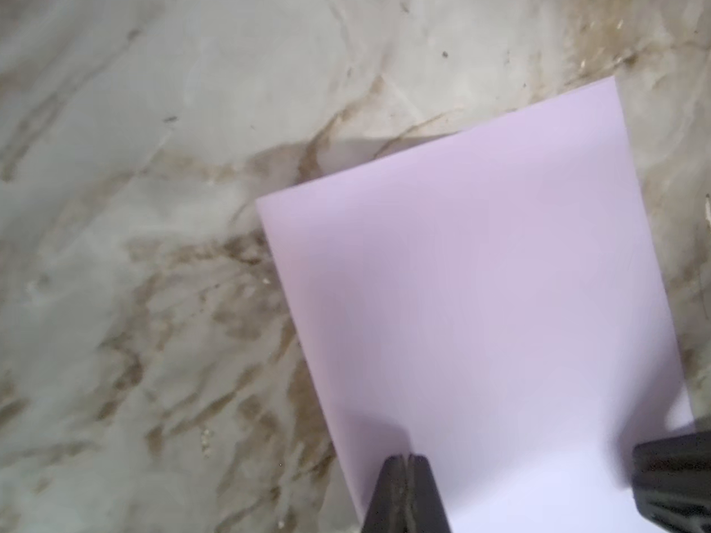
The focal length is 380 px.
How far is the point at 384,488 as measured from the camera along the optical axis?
0.269 feet

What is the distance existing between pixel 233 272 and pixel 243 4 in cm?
5.7

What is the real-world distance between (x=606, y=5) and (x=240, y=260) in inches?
4.27

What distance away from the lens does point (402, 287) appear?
95mm

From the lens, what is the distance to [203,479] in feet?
0.328

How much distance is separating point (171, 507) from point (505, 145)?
0.386 ft

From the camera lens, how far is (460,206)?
0.093 m

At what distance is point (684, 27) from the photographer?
88 millimetres

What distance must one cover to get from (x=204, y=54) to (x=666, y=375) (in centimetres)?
14.2

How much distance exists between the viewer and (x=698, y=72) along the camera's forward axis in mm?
89

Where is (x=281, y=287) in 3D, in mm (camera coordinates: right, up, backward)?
(-17, -5, -95)

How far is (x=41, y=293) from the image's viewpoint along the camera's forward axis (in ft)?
0.314

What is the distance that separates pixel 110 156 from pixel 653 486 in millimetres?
149

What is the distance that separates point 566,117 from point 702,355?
7.6 cm

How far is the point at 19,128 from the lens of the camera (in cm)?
9.2

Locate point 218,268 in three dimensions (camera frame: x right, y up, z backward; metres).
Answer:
(-0.031, 0.000, -0.095)

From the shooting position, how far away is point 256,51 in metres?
0.090

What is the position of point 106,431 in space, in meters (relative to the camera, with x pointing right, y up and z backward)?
(-0.057, -0.036, -0.099)
